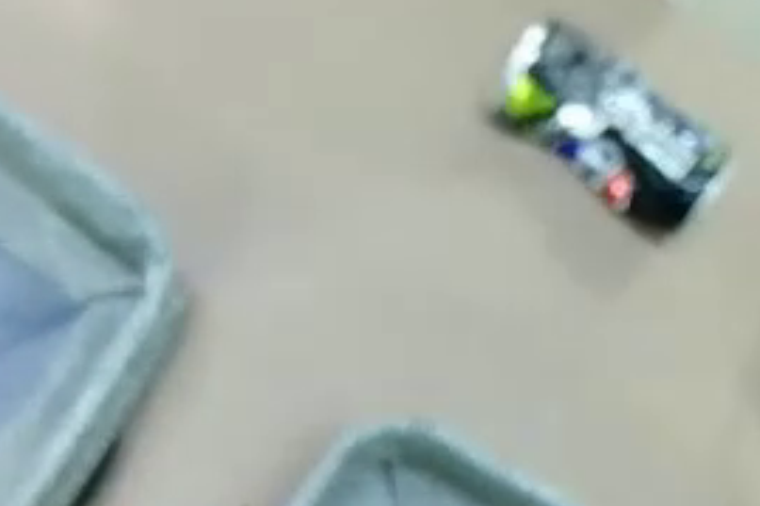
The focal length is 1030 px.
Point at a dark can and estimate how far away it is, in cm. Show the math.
Position in the image: (614, 125)
Endpoints: (508, 54), (704, 202)
Apparent span = sqrt((704 - 508)^2 + (202 - 54)^2) = 246 px
Actual span: about 11.0 cm
Distance from the camera = focal length * actual span / apparent span = 1030 * 11.0 / 246 = 46.1 cm
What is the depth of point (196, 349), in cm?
42.6
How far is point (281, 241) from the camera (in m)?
0.45
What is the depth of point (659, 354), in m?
0.48
